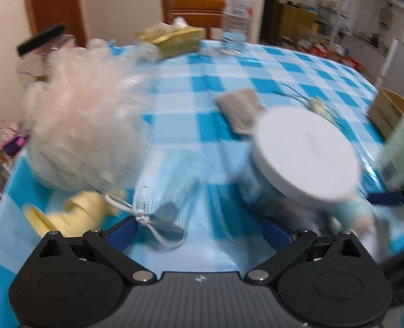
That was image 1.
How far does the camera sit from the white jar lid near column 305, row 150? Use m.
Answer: roughly 0.128m
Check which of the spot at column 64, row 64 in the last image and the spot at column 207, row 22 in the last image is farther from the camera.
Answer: the spot at column 207, row 22 in the last image
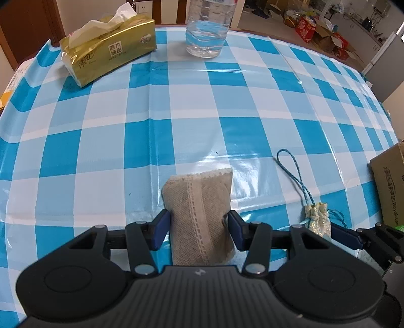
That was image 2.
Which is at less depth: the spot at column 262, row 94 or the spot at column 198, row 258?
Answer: the spot at column 198, row 258
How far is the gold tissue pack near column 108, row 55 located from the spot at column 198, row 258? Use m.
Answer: roughly 0.259m
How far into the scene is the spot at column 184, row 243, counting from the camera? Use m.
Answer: roughly 0.132m
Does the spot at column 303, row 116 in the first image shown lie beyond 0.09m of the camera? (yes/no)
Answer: yes
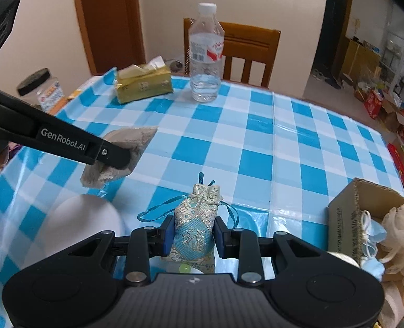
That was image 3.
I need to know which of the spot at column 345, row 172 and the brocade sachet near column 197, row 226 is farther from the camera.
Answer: the spot at column 345, row 172
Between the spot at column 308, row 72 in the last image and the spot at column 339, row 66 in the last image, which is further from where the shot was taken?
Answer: the spot at column 339, row 66 in the last image
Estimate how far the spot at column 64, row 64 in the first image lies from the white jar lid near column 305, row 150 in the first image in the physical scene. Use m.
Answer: roughly 0.211m
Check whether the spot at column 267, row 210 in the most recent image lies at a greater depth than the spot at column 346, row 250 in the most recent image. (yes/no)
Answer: yes
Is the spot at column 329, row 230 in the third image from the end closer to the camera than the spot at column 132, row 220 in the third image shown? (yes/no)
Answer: yes
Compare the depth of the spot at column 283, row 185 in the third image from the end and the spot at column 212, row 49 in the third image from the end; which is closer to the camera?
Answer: the spot at column 283, row 185 in the third image from the end
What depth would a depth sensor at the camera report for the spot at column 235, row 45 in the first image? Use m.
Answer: roughly 0.389m
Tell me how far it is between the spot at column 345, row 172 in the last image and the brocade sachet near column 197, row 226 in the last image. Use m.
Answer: roughly 0.334m
